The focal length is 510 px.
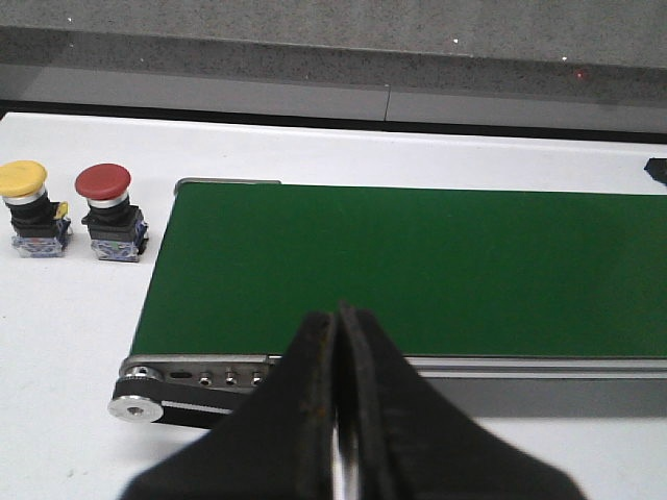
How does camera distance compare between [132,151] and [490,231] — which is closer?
[490,231]

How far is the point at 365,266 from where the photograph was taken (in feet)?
1.12

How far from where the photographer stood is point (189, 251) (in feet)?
1.12

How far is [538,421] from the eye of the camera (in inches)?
13.35

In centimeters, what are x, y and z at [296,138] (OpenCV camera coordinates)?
(-4.2, -9.8, 56.3)

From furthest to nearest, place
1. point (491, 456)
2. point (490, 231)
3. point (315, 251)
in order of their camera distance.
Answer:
point (490, 231) > point (315, 251) > point (491, 456)

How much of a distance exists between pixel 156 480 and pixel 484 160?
0.54 meters

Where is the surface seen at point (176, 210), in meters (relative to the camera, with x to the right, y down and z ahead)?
(-0.114, -0.011, 0.371)

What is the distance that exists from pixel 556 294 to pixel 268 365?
19.0 cm

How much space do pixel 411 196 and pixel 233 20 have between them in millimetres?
292

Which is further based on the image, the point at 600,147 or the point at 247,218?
the point at 600,147

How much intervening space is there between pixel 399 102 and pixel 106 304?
35.6cm

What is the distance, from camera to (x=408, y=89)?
0.55 metres

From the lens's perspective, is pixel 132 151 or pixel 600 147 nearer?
pixel 132 151

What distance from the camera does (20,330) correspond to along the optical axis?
14.42 inches

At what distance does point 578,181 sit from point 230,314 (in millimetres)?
402

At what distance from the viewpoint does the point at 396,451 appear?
6.4cm

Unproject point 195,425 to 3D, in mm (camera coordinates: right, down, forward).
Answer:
(-78, 112, 289)

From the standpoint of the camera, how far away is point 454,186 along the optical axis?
51.7 centimetres

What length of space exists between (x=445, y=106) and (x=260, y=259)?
32.0 cm

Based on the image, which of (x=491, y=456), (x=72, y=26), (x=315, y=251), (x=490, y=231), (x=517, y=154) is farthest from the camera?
(x=517, y=154)

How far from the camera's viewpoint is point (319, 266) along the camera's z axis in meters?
0.34

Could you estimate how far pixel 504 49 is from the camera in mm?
528
